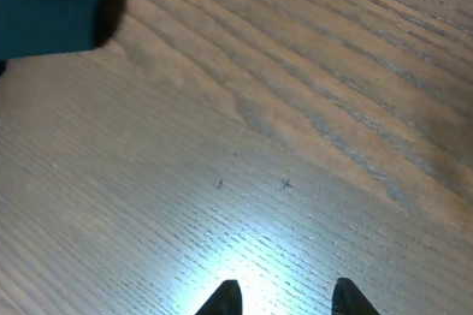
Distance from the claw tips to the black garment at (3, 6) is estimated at 25.9 centimeters.
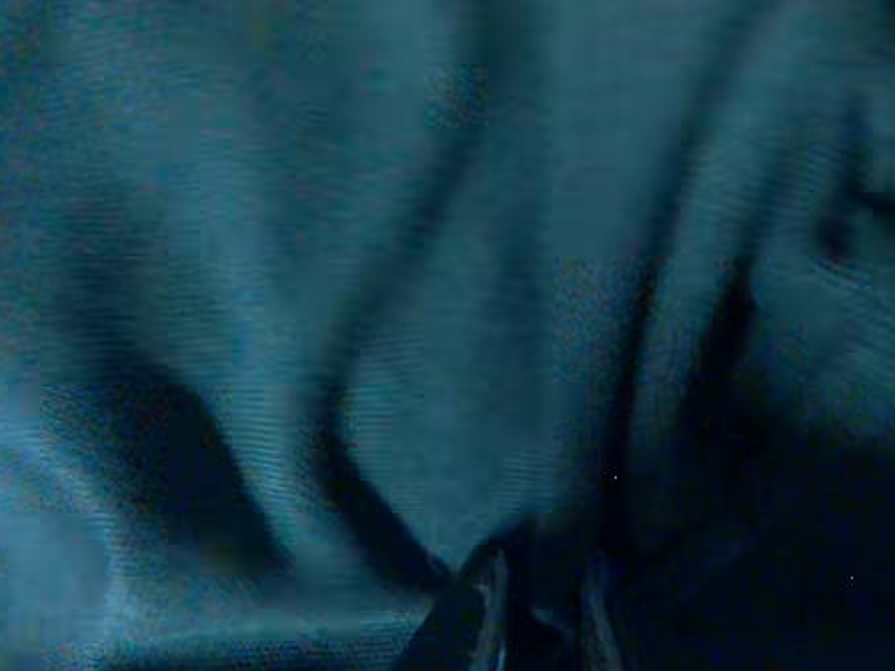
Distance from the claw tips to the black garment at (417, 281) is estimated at 5.2 centimeters.
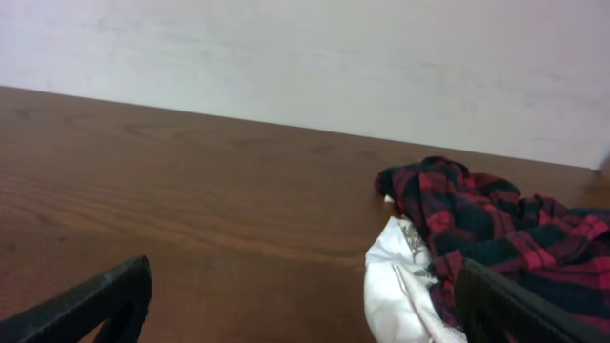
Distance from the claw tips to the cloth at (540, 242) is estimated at 27.2 centimeters.
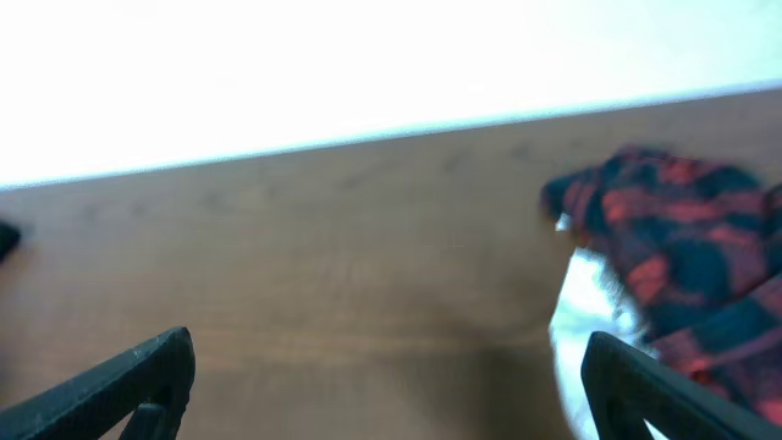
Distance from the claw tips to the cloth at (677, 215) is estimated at 32.3 centimeters.
